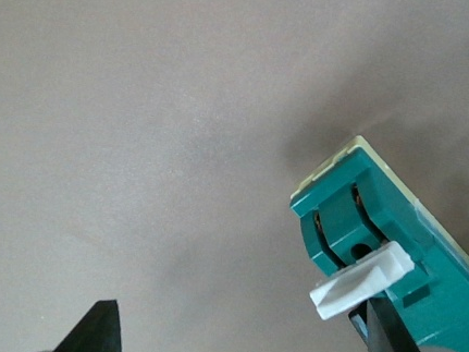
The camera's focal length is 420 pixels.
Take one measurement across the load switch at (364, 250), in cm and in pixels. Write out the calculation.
Physical size ≈ 10.5 cm
Edges: (303, 182), (455, 351)
Apparent size = sqrt((455 - 303)^2 + (351 - 182)^2) = 227 px
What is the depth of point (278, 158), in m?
0.22
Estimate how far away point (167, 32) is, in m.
0.21
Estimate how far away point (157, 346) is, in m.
0.28
